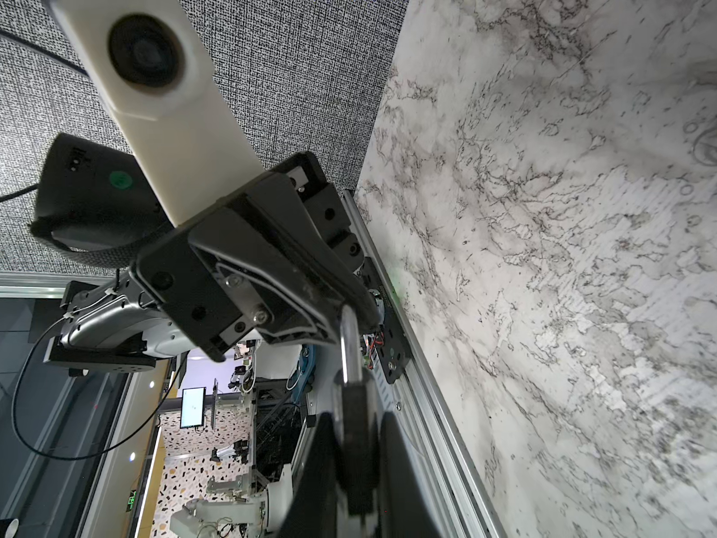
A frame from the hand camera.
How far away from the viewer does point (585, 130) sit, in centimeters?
Estimated at 20.2 cm.

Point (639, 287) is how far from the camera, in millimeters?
171 mm or so.

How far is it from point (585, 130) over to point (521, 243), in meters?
That's roughly 0.086 m.

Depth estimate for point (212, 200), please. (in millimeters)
Approximately 144 mm.

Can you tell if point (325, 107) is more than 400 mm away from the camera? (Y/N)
Y.

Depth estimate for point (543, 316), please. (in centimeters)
It's about 22.6 cm away.

